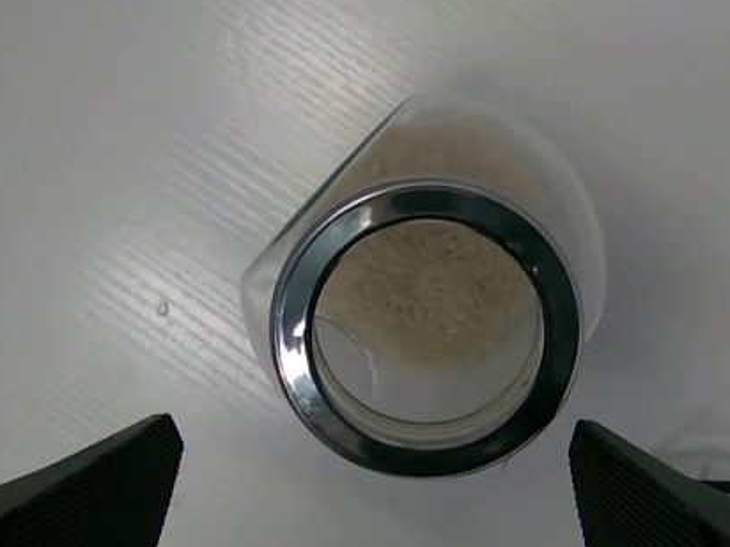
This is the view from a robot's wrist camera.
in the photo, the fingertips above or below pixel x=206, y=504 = above
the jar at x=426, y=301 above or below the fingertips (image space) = above
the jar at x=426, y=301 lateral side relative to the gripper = right
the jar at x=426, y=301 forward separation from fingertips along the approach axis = 8 centimeters
